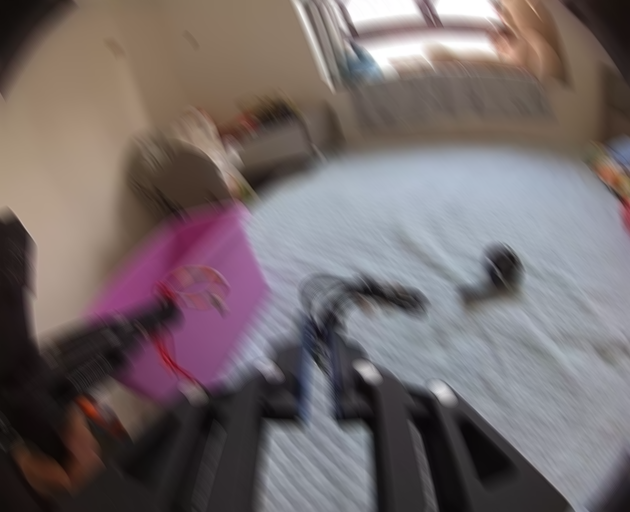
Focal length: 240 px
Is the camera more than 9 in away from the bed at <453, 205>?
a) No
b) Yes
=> b) Yes
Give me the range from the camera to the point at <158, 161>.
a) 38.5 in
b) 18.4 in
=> a) 38.5 in
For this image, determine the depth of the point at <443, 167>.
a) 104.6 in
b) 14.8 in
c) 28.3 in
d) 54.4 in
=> c) 28.3 in
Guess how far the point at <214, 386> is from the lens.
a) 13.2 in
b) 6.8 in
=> a) 13.2 in
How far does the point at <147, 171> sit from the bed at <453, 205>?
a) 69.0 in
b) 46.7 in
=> b) 46.7 in
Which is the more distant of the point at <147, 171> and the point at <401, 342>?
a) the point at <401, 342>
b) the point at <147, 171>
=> b) the point at <147, 171>
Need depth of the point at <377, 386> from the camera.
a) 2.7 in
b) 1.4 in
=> a) 2.7 in
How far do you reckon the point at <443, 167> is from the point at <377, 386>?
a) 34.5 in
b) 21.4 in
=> a) 34.5 in
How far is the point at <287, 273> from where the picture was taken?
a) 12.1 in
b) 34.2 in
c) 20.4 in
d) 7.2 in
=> c) 20.4 in
